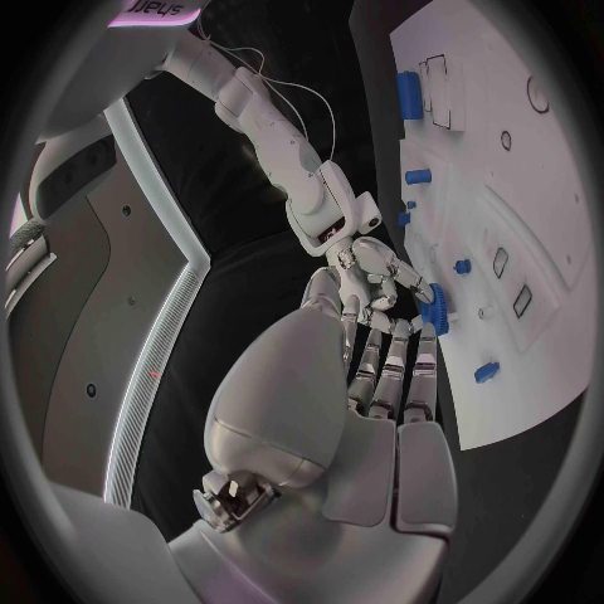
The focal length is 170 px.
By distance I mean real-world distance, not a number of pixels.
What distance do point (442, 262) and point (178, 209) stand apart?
1.632m

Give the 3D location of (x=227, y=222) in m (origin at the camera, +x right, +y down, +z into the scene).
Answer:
(-0.605, -0.508, 1.225)

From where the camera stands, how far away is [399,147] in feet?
0.857

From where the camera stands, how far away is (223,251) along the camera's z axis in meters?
1.447

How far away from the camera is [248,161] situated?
2.945 ft

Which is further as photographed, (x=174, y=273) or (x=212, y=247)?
(x=212, y=247)

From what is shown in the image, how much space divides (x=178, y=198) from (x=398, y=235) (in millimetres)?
1560

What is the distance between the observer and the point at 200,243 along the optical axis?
136.9 centimetres

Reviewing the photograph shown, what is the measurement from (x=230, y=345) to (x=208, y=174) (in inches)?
37.42

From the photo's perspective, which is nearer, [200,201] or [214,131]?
[214,131]

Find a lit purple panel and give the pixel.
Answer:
[154,11]

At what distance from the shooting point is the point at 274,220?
3.858 feet

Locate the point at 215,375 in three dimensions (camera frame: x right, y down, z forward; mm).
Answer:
(-460, 316, 795)

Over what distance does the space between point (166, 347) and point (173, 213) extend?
0.869 m

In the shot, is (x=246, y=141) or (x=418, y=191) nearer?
(x=418, y=191)

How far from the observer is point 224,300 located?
1.092 m

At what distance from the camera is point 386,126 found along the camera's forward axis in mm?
289

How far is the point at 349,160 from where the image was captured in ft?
2.618
